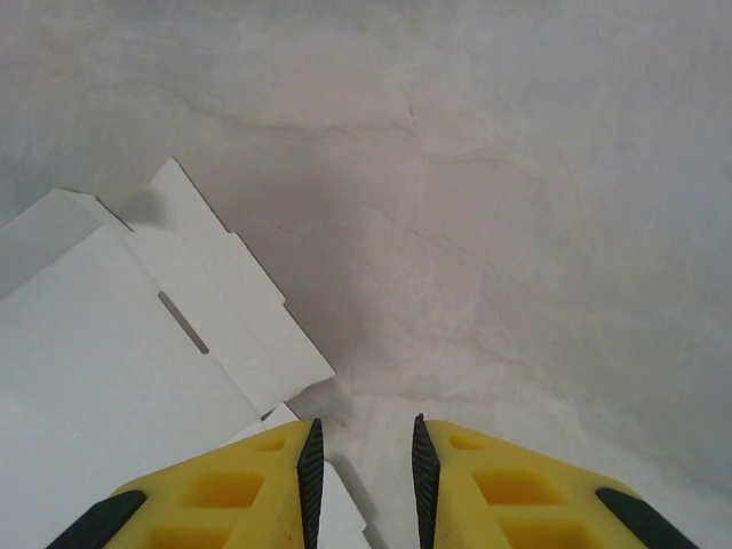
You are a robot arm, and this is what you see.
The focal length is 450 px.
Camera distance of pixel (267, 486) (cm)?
6.5 centimeters

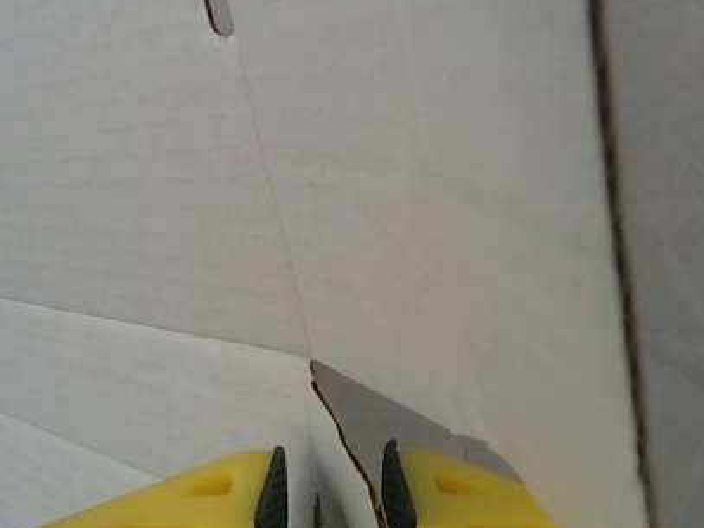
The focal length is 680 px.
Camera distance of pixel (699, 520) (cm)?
21.2 centimeters

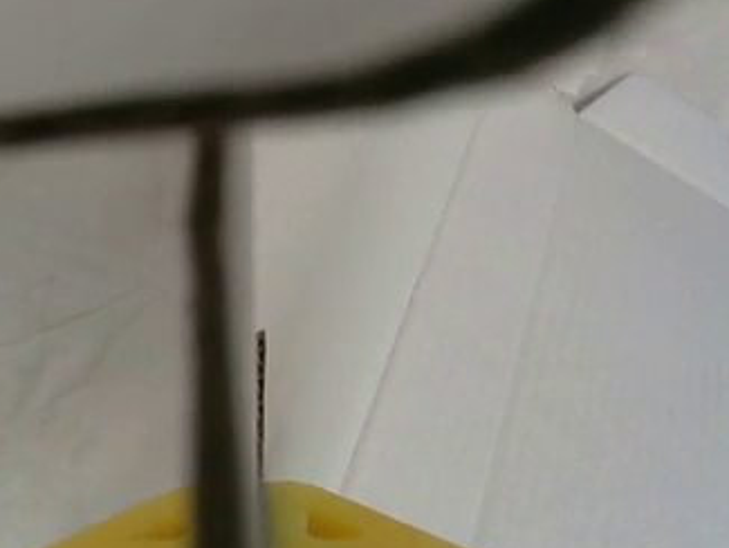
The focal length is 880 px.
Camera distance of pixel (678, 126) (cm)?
28.1 centimeters

